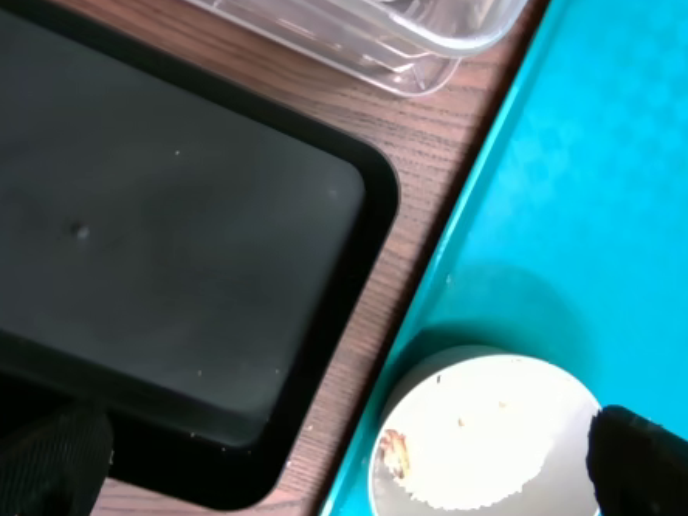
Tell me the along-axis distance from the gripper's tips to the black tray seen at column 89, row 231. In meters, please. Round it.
~0.15 m

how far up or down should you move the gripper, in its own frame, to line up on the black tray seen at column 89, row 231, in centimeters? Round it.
3 cm down

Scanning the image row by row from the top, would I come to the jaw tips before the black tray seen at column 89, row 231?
no

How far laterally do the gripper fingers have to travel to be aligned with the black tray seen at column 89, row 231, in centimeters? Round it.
13 cm left

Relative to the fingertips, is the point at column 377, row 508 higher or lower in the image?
lower

